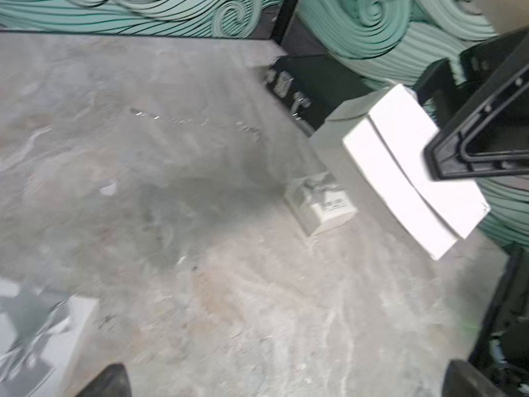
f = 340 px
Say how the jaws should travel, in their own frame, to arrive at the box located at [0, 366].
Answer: Left by 183 mm, then down by 108 mm, then forward by 80 mm
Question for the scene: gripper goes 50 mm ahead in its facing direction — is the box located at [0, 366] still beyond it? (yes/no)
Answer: Yes
